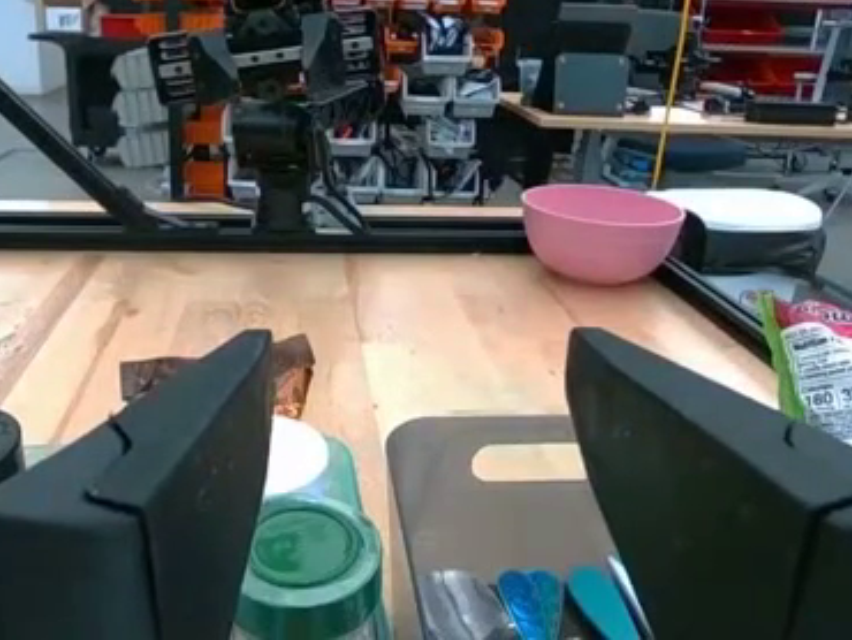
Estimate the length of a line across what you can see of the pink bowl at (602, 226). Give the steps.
Real size: about 13.2 cm
Edge pixels: (525, 228), (674, 242)
Size in the image = sqrt((674 - 525)^2 + (242 - 228)^2) = 150 px
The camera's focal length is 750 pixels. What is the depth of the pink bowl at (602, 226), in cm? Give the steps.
Distance from the camera = focal length * real size / size in the image = 750 * 13.2 / 150 = 66.0 cm
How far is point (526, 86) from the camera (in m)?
2.539
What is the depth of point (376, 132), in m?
2.399
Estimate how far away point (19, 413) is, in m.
0.459
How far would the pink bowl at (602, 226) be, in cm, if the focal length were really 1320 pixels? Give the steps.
Distance from the camera = focal length * real size / size in the image = 1320 * 13.2 / 150 = 116.2 cm
